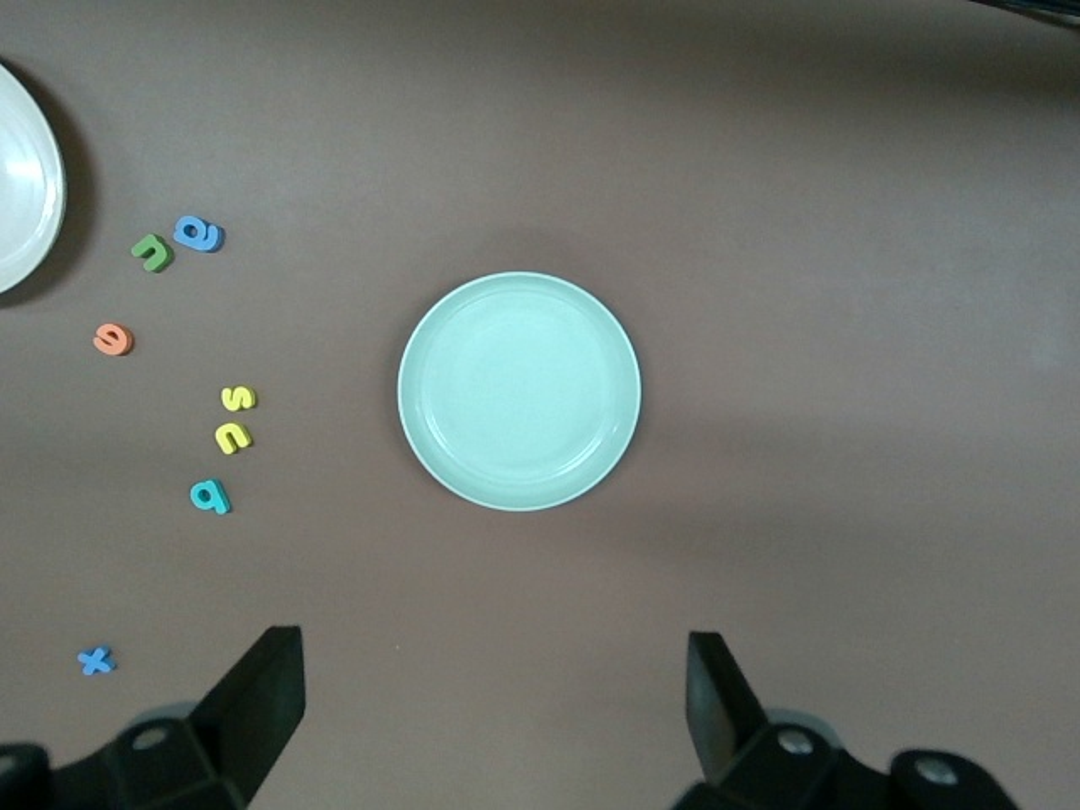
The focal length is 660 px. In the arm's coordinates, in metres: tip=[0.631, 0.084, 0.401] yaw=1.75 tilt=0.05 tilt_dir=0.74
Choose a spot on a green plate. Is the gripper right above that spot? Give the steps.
Green plate: pixel (518, 380)
Where the gripper would land: (515, 406)
Offset right in the picture ≈ 0.003 m
Offset up in the picture ≈ 0.022 m
Picture right, in the arm's axes = (cos(yaw), sin(yaw)) = (cos(1.75), sin(1.75)) = (-0.178, 0.984)
Picture up, in the arm's axes = (-sin(yaw), cos(yaw)) = (-0.984, -0.178)
Move = offset right · picture right + offset up · picture up = 0.003 · (-0.178, 0.984) + 0.022 · (-0.984, -0.178) = (-0.022, -0.001) m
Target = tip + move = (0.631, 0.084) + (-0.022, -0.001) = (0.609, 0.083) m
Distance to move = √((-0.022)² + (-0.001)²) = 0.022 m
Lined up (within 0.02 m)? 0.022 ≥ 0.02, so no
